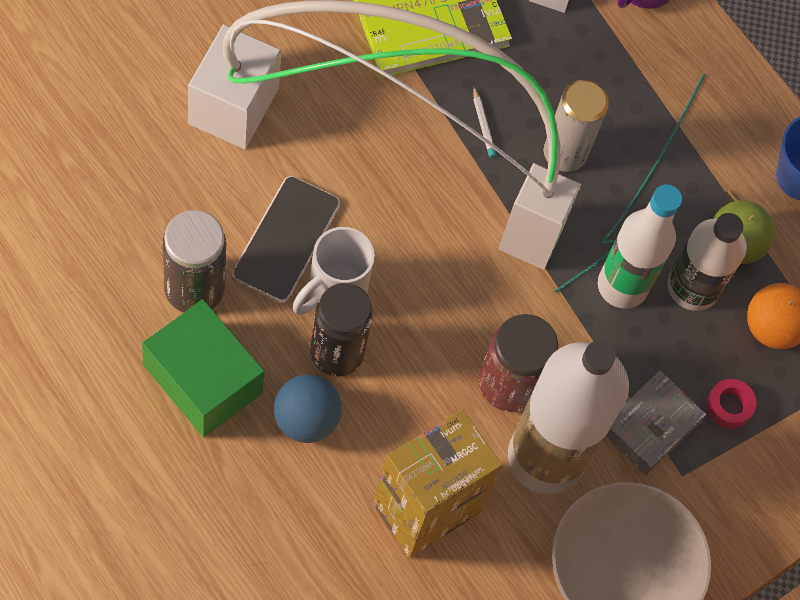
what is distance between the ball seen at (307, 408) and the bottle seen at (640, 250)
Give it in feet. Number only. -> 1.3
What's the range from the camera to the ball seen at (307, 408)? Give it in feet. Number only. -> 6.9
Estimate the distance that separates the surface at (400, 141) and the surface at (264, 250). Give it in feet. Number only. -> 0.7
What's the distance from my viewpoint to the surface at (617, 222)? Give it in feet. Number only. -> 7.5
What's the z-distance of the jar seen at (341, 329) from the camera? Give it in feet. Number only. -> 6.8
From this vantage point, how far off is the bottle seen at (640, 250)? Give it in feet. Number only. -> 7.0
